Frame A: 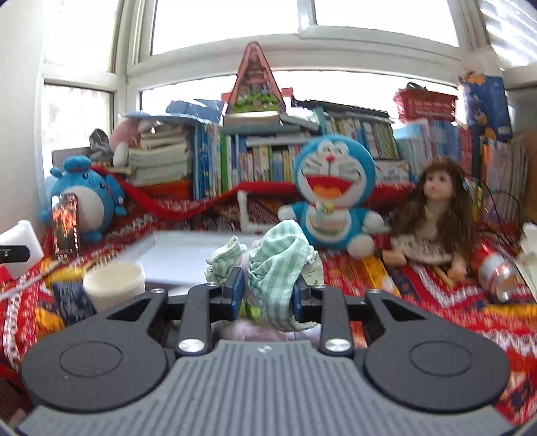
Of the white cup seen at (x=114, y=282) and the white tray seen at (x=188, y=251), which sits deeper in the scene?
The white tray is more distant.
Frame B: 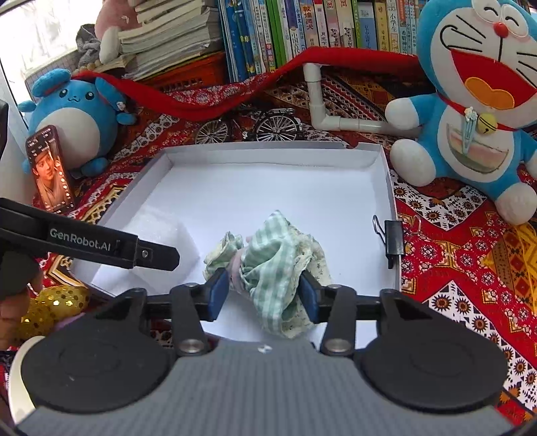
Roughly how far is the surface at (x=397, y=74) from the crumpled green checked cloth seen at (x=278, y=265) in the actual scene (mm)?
It comes to 321 mm.
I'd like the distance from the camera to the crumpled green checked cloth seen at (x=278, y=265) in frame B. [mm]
137 mm.
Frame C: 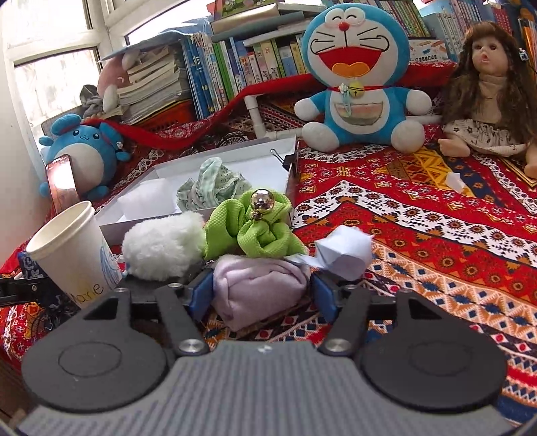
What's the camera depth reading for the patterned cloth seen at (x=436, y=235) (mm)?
It's roughly 173 mm from the lens.
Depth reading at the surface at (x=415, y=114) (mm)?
The camera is 306 mm from the surface at (x=415, y=114).
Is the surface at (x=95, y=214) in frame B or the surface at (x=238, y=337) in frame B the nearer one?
I'd say the surface at (x=238, y=337) in frame B.
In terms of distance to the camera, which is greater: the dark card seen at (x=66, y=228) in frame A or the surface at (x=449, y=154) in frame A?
That's the surface at (x=449, y=154) in frame A.
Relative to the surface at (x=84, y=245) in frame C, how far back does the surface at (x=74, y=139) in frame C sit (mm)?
Something like 307 mm.
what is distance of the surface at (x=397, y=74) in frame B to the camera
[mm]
It's 278 mm away.
